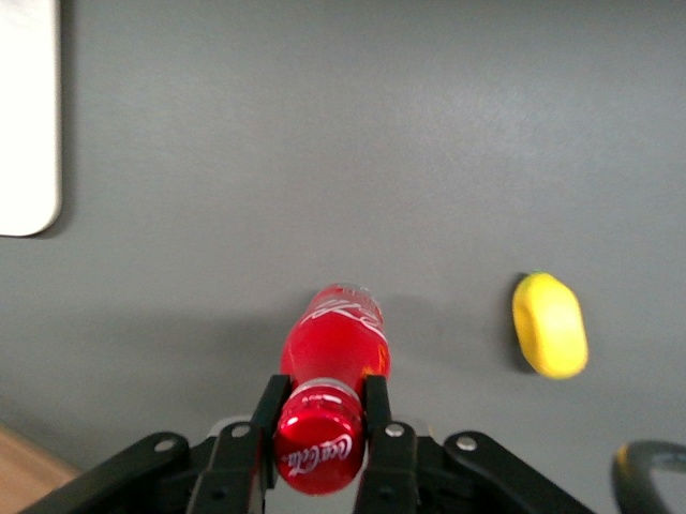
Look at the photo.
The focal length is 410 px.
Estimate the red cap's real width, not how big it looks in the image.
2.5 cm
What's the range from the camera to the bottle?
16.0 cm
